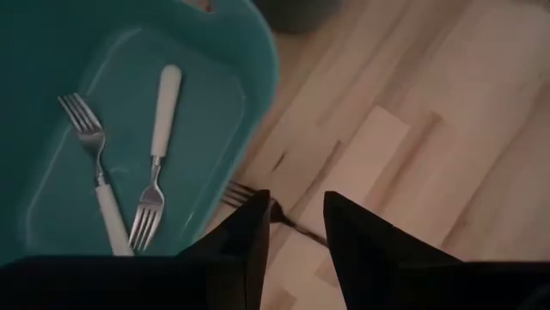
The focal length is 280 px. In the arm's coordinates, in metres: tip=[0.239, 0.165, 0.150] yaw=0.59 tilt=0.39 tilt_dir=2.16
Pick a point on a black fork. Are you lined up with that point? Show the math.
Black fork: pixel (237, 194)
Where the gripper would land: (287, 183)
Error right in the image ≈ -0.047 m
Error up in the image ≈ -0.009 m
Image right, in the arm's axes = (cos(yaw), sin(yaw)) = (cos(0.59), sin(0.59)) = (0.831, 0.556)
Image up, in the arm's axes = (-sin(yaw), cos(yaw)) = (-0.556, 0.831)
Move = error right × image right + error up × image up = -0.047 × (0.831, 0.556) + (-0.009) × (-0.556, 0.831) = (-0.034, -0.034) m
Goal = tip + move = (0.239, 0.165) + (-0.034, -0.034) = (0.205, 0.131) m
Distance to move = √((-0.034)² + (-0.034)²) = 0.048 m
Lined up (within 0.02 m)? 0.048 ≥ 0.02, so no
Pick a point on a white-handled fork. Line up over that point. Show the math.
White-handled fork: pixel (151, 201)
Where the gripper would land: (287, 183)
Error right in the image ≈ -0.128 m
Error up in the image ≈ -0.015 m
Image right, in the arm's axes = (cos(yaw), sin(yaw)) = (cos(0.59), sin(0.59)) = (0.831, 0.556)
Image up, in the arm's axes = (-sin(yaw), cos(yaw)) = (-0.556, 0.831)
Move = error right × image right + error up × image up = -0.128 × (0.831, 0.556) + (-0.015) × (-0.556, 0.831) = (-0.098, -0.084) m
Goal = tip + move = (0.239, 0.165) + (-0.098, -0.084) = (0.141, 0.081) m
Distance to move = √((-0.098)² + (-0.084)²) = 0.129 m
Already lined up (within 0.02 m)? 0.129 ≥ 0.02, so no
